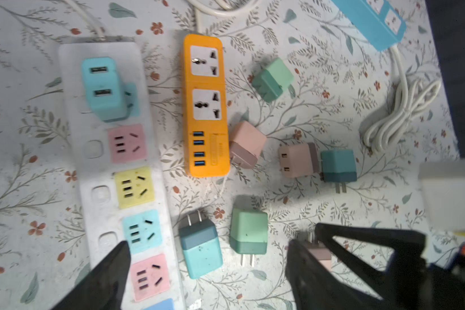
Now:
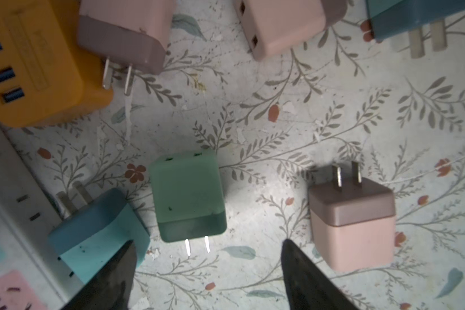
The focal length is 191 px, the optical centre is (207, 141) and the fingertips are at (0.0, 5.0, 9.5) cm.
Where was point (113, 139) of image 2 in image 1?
[213, 192]
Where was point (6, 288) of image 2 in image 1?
[152, 265]
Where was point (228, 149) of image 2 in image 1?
[266, 211]
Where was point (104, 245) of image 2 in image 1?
[210, 248]
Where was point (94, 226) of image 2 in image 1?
[210, 236]
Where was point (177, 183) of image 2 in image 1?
[251, 222]
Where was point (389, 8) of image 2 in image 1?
[330, 172]
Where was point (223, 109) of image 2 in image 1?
[266, 192]
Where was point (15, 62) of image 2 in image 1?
[206, 151]
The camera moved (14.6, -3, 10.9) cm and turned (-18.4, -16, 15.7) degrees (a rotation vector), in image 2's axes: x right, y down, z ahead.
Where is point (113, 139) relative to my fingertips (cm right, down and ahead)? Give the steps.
Match in image 1: (213, 192)
Lens distortion: small
Corrected for the turn = (213, 192) rotated by (18.4, 16, -15.7) degrees = (273, 120)
Shift in x = 273 − 113 = 160 px
Pixels from centre = 273 − 207 = 66 px
Depth = (focal length × move right − pixels from centre × move ahead) ÷ shift = (191 × 14.6 − 66 × 10.9) ÷ 160 = (2788.6 − 719.4) ÷ 160 = 2069.2 ÷ 160 = 12.9 cm
Right of the camera = (x − centre x) × depth ÷ focal length = (113 − 207) × 12.9 ÷ 191 = -6.3 cm
Down from the camera = (y − centre y) × depth ÷ focal length = (139 − 141) × 12.9 ÷ 191 = -0.1 cm
From the fingertips = (right, down, depth) − fingertips = (-6.3, -0.1, 12.9) − (0.0, 5.0, 9.5) = (-6.3, -5.1, 3.4) cm
Between the fingers? no
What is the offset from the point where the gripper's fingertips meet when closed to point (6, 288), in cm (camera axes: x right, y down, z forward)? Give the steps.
Match in image 1: (152, 265)
Lens distortion: small
Corrected for the turn = (152, 265) rotated by (18.4, 16, -15.7) degrees = (232, 191)
Shift in x = 232 − 6 = 226 px
Pixels from centre = 232 − 207 = 25 px
Depth = (focal length × move right − pixels from centre × move ahead) ÷ shift = (191 × 14.6 − 25 × 10.9) ÷ 226 = (2788.6 − 272.5) ÷ 226 = 2516.1 ÷ 226 = 11.1 cm
Right of the camera ≈ -11.7 cm
Down from the camera ≈ 8.0 cm
From the fingertips = (right, down, depth) − fingertips = (-11.7, 8.0, 11.1) − (0.0, 5.0, 9.5) = (-11.7, 3.0, 1.6) cm
Between the fingers? no
